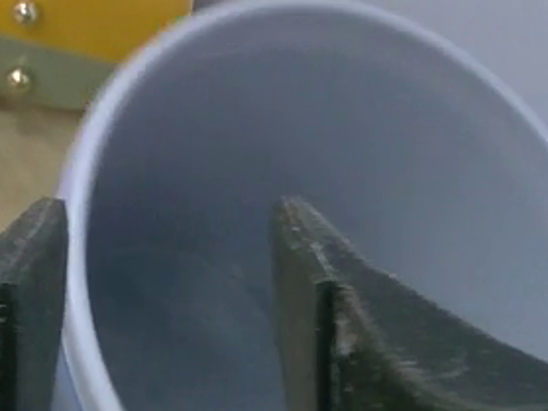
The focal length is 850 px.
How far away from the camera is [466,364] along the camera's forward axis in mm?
80

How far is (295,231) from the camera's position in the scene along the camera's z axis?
12.6cm

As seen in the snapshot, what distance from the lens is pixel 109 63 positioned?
63.0 cm

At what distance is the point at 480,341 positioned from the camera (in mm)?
90
